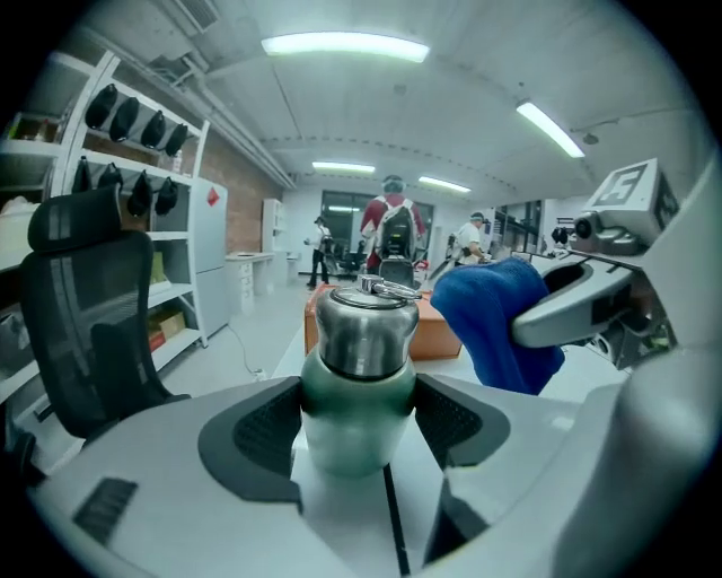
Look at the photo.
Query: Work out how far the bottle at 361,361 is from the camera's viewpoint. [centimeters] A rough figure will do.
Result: That's 7 centimeters.
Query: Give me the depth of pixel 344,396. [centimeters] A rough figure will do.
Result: 7 centimeters.
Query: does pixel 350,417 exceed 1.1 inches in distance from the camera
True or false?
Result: True
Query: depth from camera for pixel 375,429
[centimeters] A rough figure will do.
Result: Approximately 7 centimeters.
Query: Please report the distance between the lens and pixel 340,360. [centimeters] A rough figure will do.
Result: Looks like 7 centimeters.
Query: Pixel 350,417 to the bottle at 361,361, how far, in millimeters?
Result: Roughly 30 millimeters.
